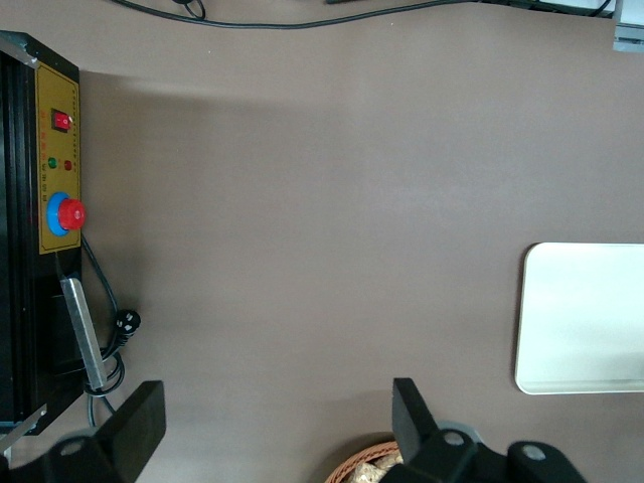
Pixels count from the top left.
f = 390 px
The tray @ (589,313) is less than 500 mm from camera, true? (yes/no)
no
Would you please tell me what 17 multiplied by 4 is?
17 multiplied by 4 is 68.
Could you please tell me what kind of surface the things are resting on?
A plain, smooth greyish-beige surface
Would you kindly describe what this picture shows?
A robot's black gripper fingers reach over a plain greyish-beige surface with a pale rounded tray on the right, a partly hidden wicker basket at the bottom, and a black control box with a red button and cables on the left.
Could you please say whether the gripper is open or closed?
The gripper is open.
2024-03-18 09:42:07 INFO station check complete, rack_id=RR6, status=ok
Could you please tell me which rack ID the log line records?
RR6
